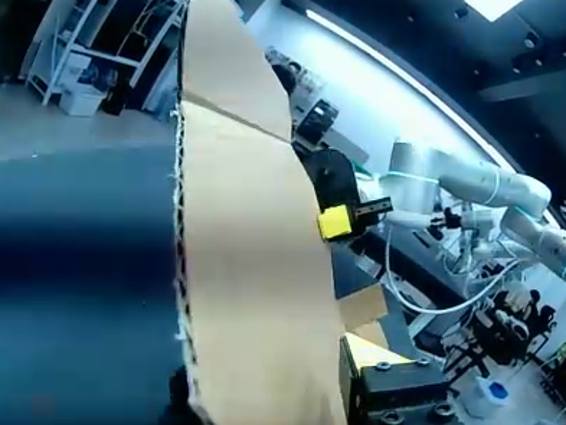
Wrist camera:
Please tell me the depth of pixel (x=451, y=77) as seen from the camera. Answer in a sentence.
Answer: I'd estimate 12.5ft.
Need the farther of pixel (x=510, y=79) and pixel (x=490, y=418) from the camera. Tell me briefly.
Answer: Farther: pixel (x=510, y=79)
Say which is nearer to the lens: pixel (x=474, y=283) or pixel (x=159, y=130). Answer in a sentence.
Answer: The closer one is pixel (x=474, y=283).
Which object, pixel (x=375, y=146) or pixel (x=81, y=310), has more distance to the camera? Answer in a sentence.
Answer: Pixel (x=375, y=146), it's more distant.
